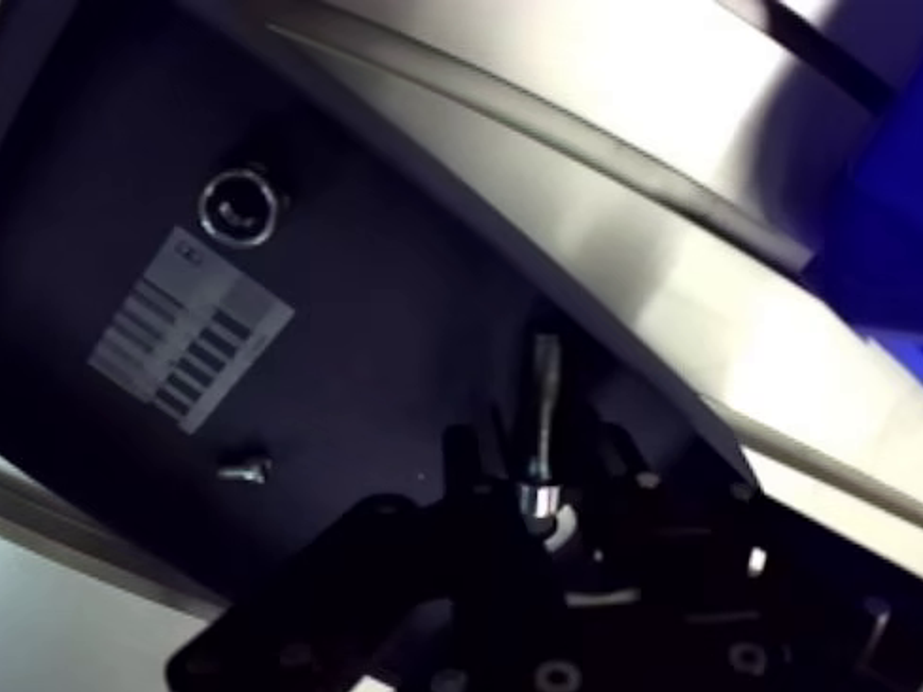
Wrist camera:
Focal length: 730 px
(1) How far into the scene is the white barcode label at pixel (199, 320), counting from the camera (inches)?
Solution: 6.9 in from the camera.
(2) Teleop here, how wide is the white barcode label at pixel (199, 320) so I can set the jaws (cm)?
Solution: 3.6 cm, roughly.
